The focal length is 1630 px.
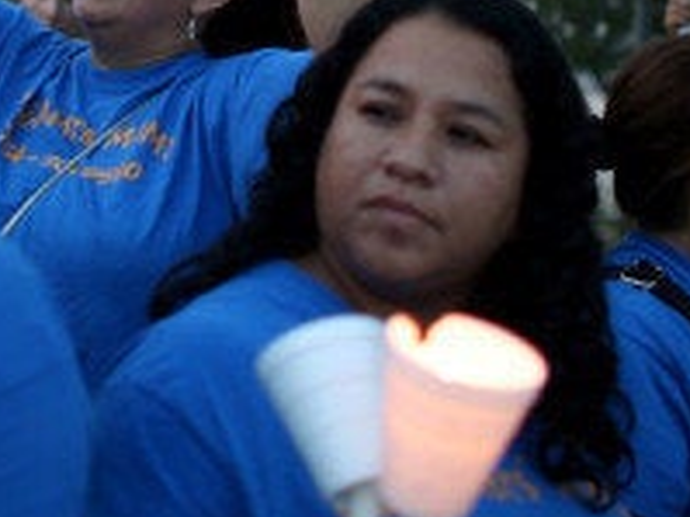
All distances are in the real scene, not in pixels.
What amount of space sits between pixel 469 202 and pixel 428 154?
85mm

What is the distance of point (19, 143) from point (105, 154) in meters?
0.26

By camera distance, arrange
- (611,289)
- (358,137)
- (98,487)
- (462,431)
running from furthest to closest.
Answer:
(611,289) → (358,137) → (98,487) → (462,431)

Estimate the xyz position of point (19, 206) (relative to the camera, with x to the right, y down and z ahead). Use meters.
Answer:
(-0.63, -0.10, 3.09)

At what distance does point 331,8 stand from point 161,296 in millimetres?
885

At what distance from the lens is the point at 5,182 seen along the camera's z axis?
3168 millimetres

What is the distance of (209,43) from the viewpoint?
11.2ft

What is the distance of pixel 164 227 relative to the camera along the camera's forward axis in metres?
2.90

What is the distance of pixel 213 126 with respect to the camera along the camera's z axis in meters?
3.02

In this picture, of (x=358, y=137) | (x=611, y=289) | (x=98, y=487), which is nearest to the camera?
(x=98, y=487)

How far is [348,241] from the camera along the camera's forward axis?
2116mm

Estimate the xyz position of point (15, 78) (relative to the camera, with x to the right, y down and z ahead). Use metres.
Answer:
(-0.70, -0.38, 3.40)

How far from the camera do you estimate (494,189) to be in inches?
86.2

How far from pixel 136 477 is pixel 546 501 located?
61 cm

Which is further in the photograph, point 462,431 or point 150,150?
point 150,150

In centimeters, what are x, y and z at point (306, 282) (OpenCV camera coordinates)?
(-5, 3, 210)

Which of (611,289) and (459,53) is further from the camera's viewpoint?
(611,289)

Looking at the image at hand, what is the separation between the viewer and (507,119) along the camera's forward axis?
223cm

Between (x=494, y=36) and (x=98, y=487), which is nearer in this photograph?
(x=98, y=487)

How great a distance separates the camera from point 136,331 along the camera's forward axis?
285 cm

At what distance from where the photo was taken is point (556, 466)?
2.18m

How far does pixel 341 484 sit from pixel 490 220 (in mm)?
769

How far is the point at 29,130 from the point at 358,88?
1.23m
